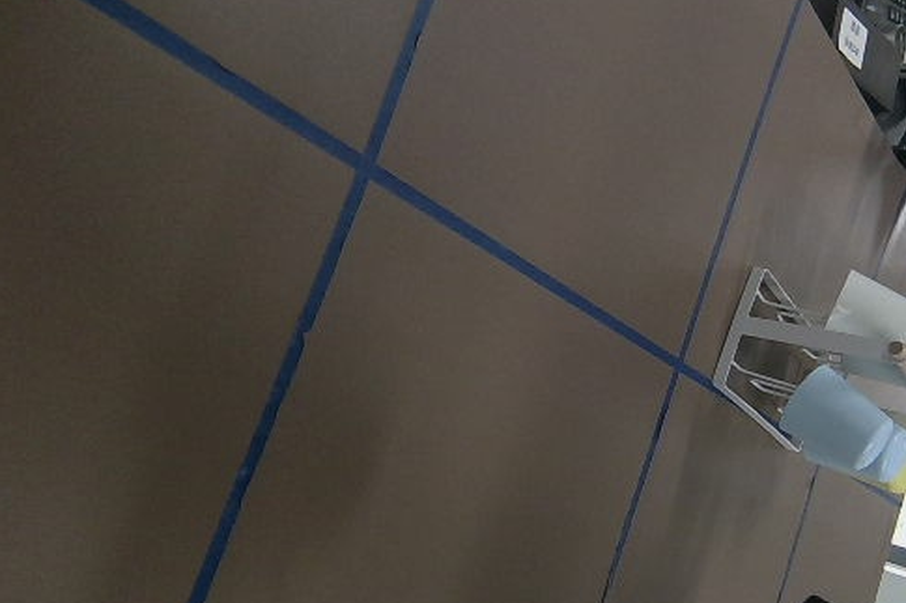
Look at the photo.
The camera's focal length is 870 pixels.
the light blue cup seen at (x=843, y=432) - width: 0.10 meters
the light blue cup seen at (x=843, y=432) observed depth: 0.80 meters
